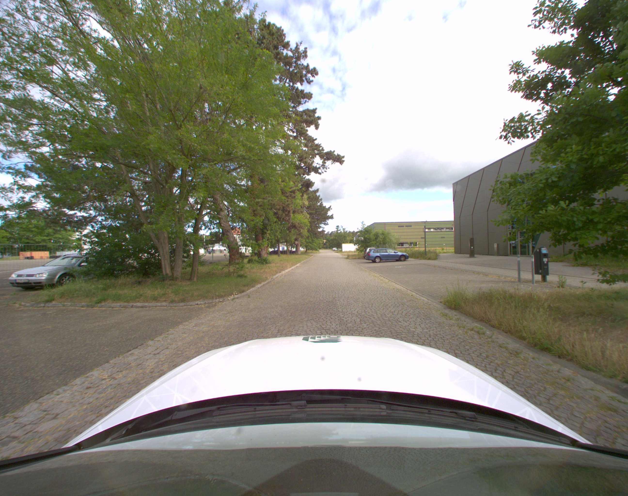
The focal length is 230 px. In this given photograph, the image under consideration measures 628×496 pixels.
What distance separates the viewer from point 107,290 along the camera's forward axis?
8.11 m

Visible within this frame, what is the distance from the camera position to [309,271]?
16.2 m

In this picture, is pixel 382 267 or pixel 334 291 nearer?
pixel 334 291

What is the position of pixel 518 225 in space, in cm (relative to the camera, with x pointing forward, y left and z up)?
(548, -467, 50)

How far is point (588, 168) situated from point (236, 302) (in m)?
8.62

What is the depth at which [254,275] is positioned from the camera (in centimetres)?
1259

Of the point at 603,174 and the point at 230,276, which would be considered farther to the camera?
the point at 230,276

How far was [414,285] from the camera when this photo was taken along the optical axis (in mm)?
9877

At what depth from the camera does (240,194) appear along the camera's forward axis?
333 inches

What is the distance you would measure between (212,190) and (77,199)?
6.20 m

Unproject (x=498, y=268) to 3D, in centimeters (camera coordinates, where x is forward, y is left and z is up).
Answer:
(1407, -1080, -128)

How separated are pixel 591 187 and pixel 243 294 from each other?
31.6 feet

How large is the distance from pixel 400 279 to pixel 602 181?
25.4 ft

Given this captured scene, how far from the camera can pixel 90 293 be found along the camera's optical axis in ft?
24.4

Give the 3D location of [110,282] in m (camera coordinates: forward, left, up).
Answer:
(8.84, 7.82, -1.35)

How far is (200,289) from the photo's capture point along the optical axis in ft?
26.9

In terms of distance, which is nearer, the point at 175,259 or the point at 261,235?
the point at 175,259

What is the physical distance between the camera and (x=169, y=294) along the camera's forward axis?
298 inches

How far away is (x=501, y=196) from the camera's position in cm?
470

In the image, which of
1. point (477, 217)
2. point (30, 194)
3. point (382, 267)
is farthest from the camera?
point (477, 217)

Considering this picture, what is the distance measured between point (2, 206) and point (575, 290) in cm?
1758

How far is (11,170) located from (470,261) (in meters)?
24.5

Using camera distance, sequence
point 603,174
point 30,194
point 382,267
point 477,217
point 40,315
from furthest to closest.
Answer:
point 477,217 → point 382,267 → point 30,194 → point 40,315 → point 603,174
